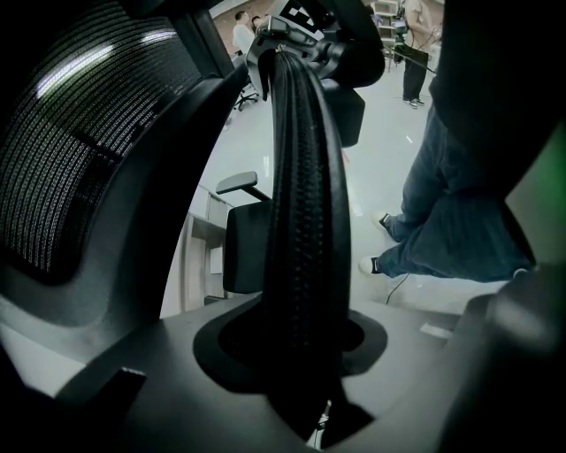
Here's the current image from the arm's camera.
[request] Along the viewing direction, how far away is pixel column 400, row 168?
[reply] The camera is 96.9 centimetres from pixel column 400, row 168.
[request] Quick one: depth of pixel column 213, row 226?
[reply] I'd say 85.5 centimetres.
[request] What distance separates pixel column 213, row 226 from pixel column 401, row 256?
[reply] roughly 119.1 centimetres
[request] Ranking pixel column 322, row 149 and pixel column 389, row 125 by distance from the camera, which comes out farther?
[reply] The farther one is pixel column 389, row 125.
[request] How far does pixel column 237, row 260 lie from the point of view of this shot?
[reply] Close to 67.6 centimetres.
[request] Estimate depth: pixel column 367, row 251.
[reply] That's 89.9 centimetres.
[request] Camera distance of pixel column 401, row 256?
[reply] Estimated at 60.9 centimetres.
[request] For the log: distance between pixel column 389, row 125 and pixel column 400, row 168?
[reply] approx 69.4 centimetres
